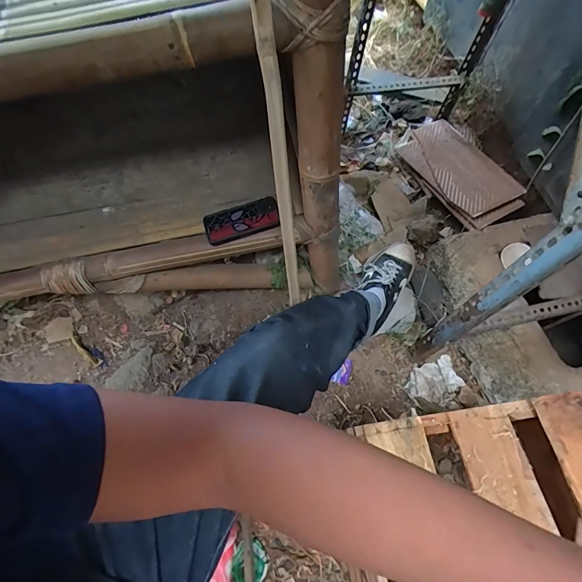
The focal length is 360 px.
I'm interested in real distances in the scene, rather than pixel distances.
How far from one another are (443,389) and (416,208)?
1.828 feet

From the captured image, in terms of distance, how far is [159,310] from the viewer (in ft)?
3.31

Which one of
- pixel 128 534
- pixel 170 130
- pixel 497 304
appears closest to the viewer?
pixel 128 534

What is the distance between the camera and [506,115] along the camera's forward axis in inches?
44.51

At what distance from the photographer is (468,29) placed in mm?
1248

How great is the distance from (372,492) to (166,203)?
0.81 meters

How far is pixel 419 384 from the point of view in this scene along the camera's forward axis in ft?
2.93

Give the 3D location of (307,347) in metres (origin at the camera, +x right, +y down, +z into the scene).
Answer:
(0.022, 0.075, 0.471)

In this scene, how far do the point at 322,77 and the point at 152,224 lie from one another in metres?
0.49

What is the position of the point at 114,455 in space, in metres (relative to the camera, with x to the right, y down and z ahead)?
(-0.104, 0.097, 0.211)

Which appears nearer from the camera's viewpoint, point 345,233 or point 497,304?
point 497,304

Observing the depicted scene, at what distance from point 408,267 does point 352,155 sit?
0.54 metres

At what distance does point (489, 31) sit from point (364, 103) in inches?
17.48

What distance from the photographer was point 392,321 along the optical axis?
91.3 centimetres

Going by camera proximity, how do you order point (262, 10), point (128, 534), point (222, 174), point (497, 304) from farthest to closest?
point (222, 174), point (497, 304), point (262, 10), point (128, 534)

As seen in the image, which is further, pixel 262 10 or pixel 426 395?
pixel 426 395

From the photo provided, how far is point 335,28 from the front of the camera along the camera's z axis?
0.46 meters

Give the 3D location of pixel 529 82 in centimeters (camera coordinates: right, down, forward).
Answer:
(67.0, -58.4, 100.3)

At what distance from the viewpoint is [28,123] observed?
88.2 cm

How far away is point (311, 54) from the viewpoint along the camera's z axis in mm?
488

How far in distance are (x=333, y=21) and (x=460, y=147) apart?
0.88 metres

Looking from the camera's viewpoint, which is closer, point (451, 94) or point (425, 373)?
point (425, 373)

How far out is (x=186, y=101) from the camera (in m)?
0.89
